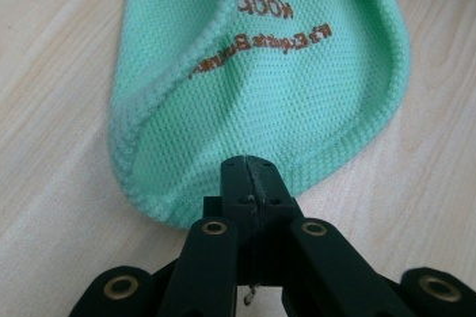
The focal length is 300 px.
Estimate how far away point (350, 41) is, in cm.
14.0
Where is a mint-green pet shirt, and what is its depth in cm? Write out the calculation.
Position in the image: (266, 79)
Opposite edges: (111, 113), (392, 113)
Size in the image = 392 - 111 = 281 px
Real size: about 12.1 cm
Depth = focal length * real size / size in the image = 300 * 12.1 / 281 = 12.9 cm
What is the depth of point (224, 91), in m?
0.122
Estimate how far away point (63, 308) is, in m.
0.098
